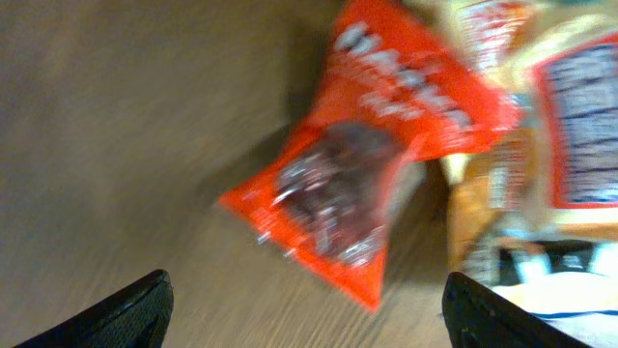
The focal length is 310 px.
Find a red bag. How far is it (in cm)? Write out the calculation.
Location: (407, 109)
Edge pixels: (289, 253), (445, 46)
Size in pixels = sqrt((445 - 289)^2 + (253 - 46)^2) = 259 px
True size ≈ 14.8 cm
Depth = focal length * true size / size in pixels = 310 * 14.8 / 259 = 17.7 cm
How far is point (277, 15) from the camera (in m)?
0.218
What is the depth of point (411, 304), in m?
0.214
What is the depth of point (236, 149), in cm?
21.7
